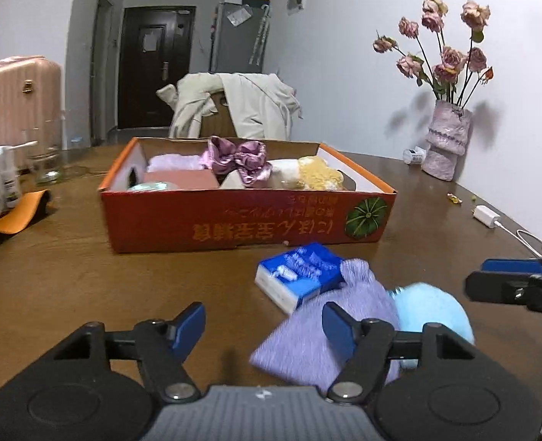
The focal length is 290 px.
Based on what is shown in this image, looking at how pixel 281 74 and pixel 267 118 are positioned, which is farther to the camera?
pixel 281 74

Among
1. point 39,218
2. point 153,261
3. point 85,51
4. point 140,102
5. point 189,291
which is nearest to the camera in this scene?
point 189,291

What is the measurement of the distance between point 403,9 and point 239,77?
809 mm

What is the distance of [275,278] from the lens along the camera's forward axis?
23.0 centimetres

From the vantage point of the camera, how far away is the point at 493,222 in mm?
482

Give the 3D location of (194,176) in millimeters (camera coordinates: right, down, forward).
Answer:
(-106, -62, 384)

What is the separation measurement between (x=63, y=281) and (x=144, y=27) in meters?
4.904

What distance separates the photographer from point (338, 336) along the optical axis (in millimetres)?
117

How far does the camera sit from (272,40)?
2482mm

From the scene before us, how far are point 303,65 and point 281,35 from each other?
696 mm

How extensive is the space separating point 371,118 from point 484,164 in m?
0.651

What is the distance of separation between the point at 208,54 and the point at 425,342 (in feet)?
16.061

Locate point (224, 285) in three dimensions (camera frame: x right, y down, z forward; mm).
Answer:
(-42, 58, 250)

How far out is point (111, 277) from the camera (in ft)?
0.763

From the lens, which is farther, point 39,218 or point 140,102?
point 140,102

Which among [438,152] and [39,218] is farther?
[438,152]

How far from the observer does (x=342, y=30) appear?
136.2 cm

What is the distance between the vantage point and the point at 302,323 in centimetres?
19.1

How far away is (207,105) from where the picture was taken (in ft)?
3.680

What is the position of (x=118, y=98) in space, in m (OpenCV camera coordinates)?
(-2.484, -2.052, 3.924)

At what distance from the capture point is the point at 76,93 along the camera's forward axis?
2.252m

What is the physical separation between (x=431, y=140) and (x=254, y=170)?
638 millimetres

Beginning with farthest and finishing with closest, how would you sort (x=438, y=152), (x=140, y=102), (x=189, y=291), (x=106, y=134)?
(x=140, y=102) → (x=106, y=134) → (x=438, y=152) → (x=189, y=291)
